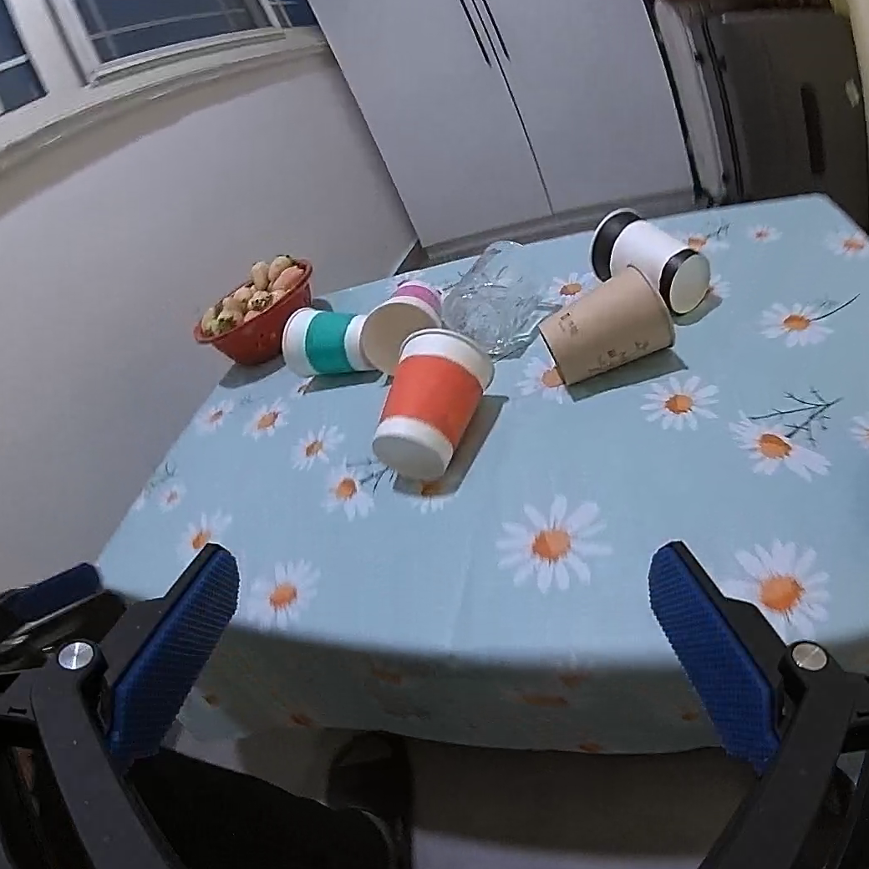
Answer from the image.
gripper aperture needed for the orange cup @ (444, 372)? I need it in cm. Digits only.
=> 6.0
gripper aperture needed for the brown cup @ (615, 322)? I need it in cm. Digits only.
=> 5.7
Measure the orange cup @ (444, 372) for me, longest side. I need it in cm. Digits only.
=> 10.8
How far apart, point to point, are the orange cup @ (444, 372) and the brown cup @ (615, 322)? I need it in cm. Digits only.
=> 12.6
